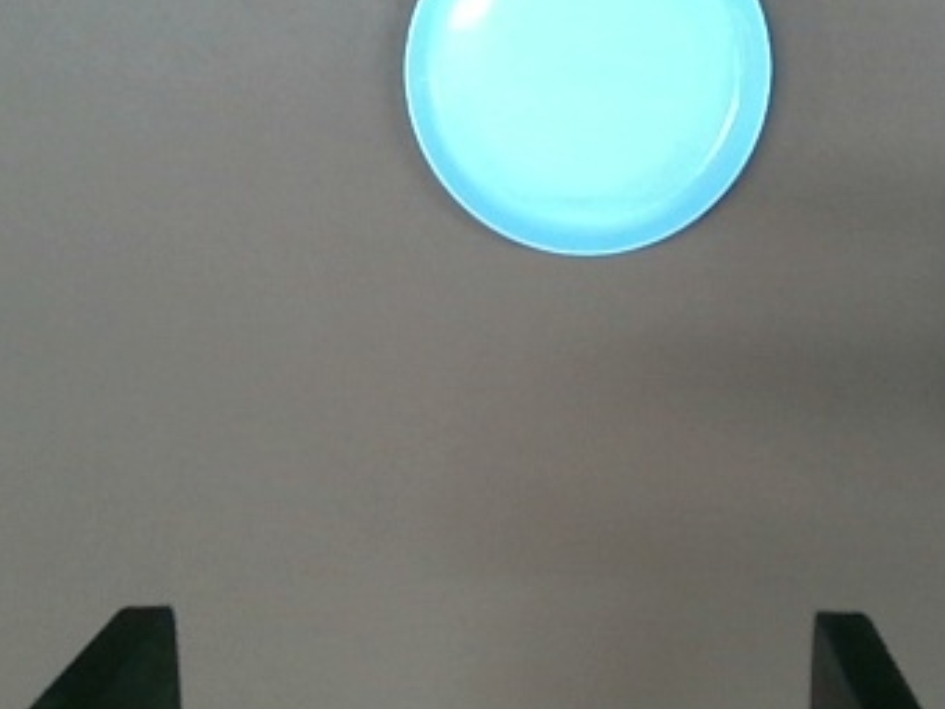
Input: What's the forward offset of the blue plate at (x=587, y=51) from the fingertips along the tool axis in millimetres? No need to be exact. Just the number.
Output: 409
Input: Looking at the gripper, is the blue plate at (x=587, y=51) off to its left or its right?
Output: right
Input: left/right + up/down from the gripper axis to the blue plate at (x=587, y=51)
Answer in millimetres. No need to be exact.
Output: 23 right, 138 up
